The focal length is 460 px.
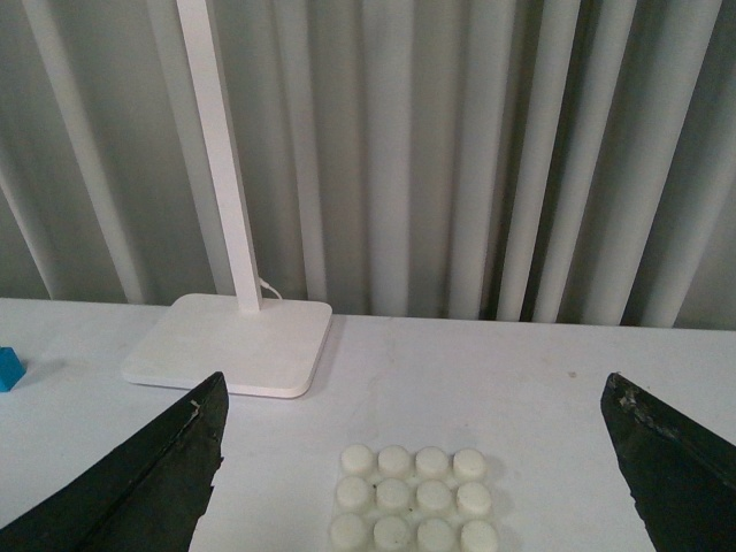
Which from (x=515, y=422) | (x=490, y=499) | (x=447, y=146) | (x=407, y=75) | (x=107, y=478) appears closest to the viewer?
(x=107, y=478)

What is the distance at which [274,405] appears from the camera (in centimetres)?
45.4

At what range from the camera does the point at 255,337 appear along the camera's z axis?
0.528 m

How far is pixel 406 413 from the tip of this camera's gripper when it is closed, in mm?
361

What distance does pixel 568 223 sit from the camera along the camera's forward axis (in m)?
0.513

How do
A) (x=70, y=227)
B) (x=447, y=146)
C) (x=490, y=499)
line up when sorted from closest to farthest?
(x=490, y=499) → (x=447, y=146) → (x=70, y=227)

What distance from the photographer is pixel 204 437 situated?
0.284ft

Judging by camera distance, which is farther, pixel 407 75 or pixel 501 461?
pixel 407 75

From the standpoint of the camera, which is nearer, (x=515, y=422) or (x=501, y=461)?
(x=501, y=461)

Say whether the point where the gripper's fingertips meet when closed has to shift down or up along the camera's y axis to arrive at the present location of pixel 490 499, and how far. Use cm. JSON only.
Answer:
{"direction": "down", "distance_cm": 14.6}

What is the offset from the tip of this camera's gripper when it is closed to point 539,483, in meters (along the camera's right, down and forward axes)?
(0.134, 0.145, 0.277)

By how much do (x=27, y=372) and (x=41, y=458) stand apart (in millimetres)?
151

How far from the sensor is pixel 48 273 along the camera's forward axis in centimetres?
64.1

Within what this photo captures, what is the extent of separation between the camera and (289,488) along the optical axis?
0.377m

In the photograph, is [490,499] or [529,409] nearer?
[490,499]

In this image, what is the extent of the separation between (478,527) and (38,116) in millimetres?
656

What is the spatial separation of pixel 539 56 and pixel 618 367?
337mm

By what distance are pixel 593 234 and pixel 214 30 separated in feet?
1.502

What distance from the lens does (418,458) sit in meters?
0.387

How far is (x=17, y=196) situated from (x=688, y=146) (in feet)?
2.614

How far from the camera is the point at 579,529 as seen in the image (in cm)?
34.4

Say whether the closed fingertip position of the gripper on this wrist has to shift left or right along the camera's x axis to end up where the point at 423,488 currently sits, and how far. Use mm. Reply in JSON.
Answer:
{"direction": "right", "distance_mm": 36}

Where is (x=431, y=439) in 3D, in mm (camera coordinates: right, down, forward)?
(58, 144, 417)

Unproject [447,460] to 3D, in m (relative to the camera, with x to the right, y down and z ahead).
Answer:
(0.068, 0.152, 0.389)

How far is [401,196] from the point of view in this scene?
1.772 ft

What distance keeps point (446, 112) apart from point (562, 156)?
0.137 meters

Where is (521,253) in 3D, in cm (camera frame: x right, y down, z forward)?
(18.0, -3.3, 53.8)
